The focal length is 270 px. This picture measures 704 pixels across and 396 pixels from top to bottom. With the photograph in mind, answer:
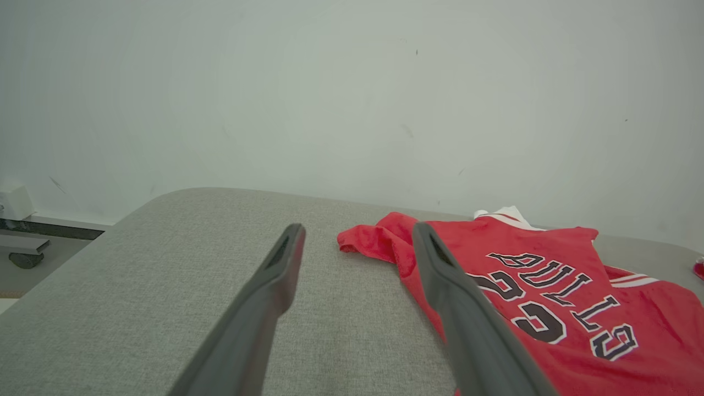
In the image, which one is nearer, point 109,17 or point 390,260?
point 390,260

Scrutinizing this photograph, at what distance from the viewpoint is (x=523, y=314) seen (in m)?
0.245

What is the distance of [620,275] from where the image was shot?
300mm

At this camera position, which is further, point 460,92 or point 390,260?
point 460,92

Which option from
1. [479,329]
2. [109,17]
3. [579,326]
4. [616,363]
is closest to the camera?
[479,329]

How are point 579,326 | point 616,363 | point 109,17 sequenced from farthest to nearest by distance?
point 109,17 → point 579,326 → point 616,363

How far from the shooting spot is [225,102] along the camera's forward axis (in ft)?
1.936

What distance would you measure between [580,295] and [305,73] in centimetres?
56.7

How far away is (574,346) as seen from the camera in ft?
0.706

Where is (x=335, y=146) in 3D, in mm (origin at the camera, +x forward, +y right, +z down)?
(638, -35, -110)

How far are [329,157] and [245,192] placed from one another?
0.271 meters

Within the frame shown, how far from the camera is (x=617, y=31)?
543mm

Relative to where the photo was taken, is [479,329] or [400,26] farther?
[400,26]

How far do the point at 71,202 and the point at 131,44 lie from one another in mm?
477

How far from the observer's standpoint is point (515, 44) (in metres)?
0.552

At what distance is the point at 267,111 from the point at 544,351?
0.600 meters

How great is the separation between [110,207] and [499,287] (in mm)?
907

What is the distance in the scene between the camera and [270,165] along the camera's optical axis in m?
0.658

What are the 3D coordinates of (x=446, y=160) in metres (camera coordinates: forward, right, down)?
(0.665, 0.235, -0.078)

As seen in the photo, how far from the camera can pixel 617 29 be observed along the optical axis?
54.1 centimetres

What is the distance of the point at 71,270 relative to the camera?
0.247 meters

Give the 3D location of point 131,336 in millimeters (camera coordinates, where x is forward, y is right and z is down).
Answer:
(193, -161, 105)

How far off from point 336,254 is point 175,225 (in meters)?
0.199
